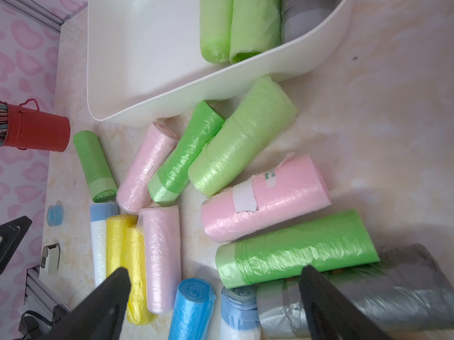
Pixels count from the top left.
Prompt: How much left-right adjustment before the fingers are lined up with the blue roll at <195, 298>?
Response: Close to 0.021 m left.

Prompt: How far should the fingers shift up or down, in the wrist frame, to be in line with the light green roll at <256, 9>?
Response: Looks like 0.134 m up.

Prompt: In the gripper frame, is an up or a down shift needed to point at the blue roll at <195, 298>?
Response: Move the gripper down.

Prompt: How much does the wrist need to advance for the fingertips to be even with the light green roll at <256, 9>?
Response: Roughly 0.181 m ahead of the tips.

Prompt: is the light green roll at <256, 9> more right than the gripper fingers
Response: yes

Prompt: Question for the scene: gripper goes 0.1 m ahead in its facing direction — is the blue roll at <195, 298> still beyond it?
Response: no

